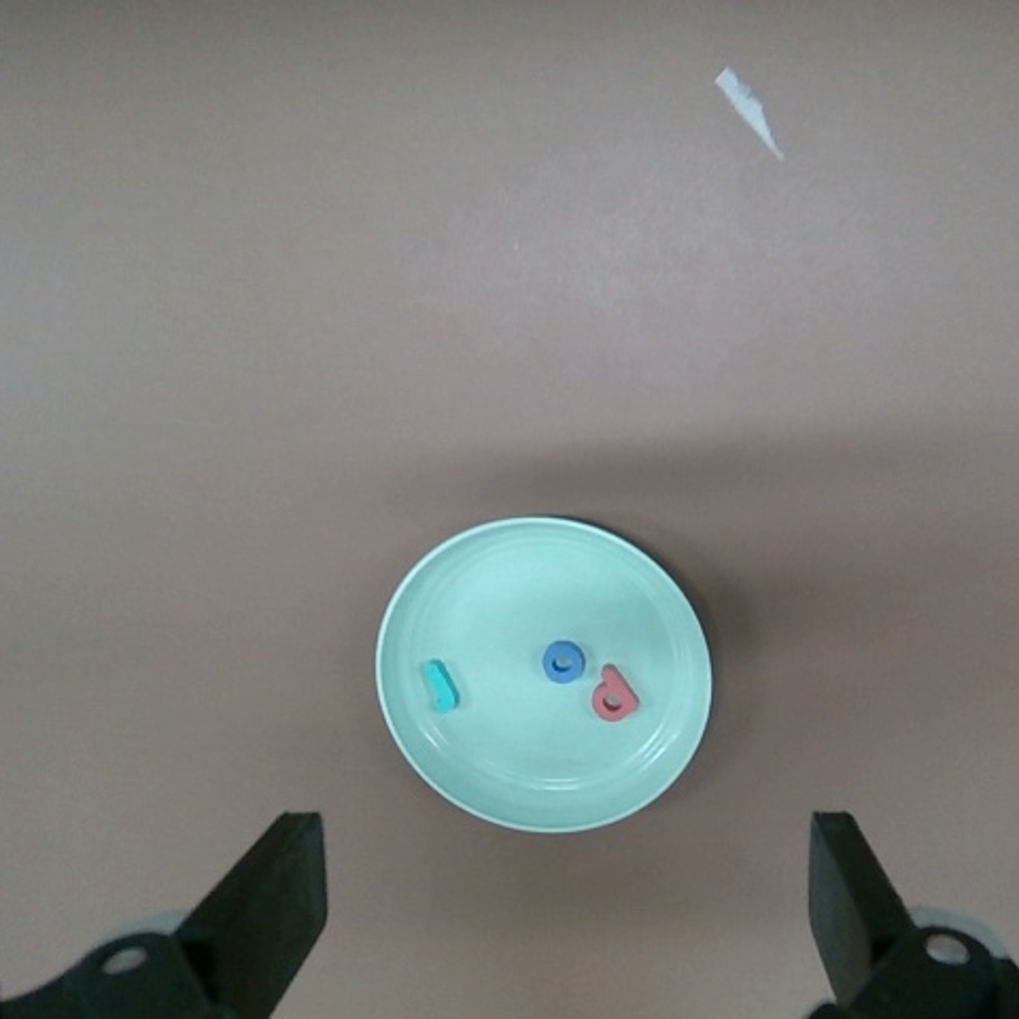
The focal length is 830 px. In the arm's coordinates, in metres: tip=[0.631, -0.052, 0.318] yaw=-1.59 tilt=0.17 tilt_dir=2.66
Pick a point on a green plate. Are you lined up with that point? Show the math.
Green plate: at (448, 775)
Going straight down, the gripper lands at: (648, 490)
Offset right in the image: about -0.124 m
Offset up in the image: about -0.174 m
Image right, in the arm's axes = (cos(yaw), sin(yaw)) = (cos(-1.59), sin(-1.59)) = (-0.019, -1.000)
Image up, in the arm's axes = (-sin(yaw), cos(yaw)) = (1.000, -0.019)
Move = offset right * image right + offset up * image up = -0.124 * (-0.019, -1.000) + (-0.174) * (1.000, -0.019) = (-0.172, 0.127) m
Target = tip + move = (0.631, -0.052) + (-0.172, 0.127) = (0.459, 0.075) m
Distance to move = sqrt((-0.172)^2 + 0.127^2) = 0.214 m
Lined up (within 0.02 m)? 0.214 >= 0.02, so no
